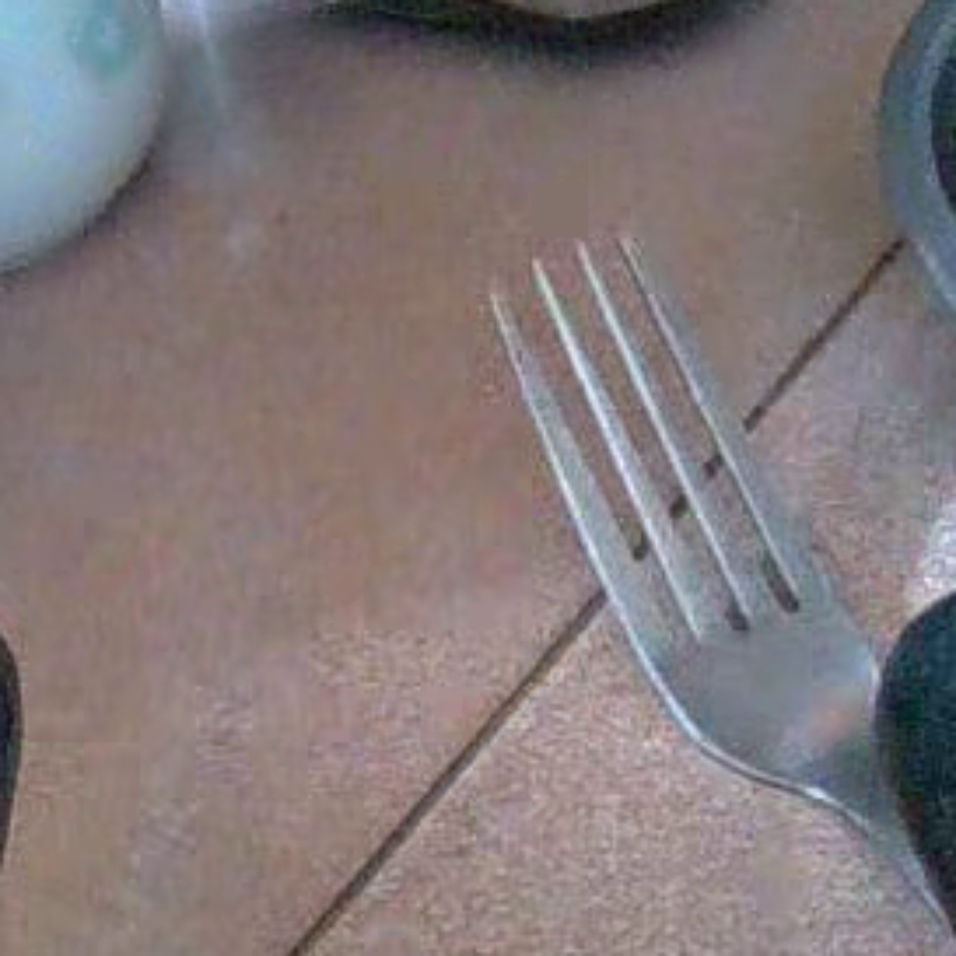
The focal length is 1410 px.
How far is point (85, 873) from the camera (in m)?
0.15
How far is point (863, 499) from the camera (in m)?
0.17
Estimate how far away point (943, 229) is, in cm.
15.2
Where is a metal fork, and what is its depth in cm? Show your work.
Location: (758, 660)
Edge pixels: (630, 644), (811, 543)
Size in the image = √((811 - 630)² + (644 - 543)²) = 207 px
True size ≈ 2.4 cm
Distance from the camera = focal length × true size / size in the image = 1410 × 2.4 / 207 = 16.3 cm
